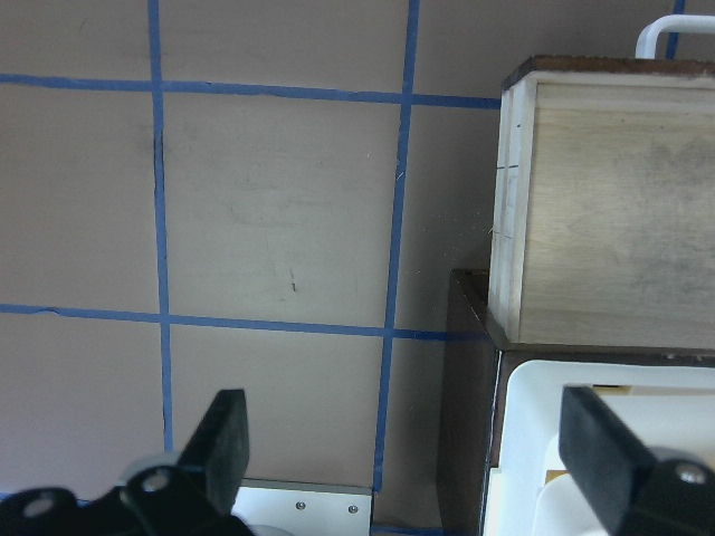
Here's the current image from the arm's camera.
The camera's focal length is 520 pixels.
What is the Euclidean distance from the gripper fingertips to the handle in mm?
326
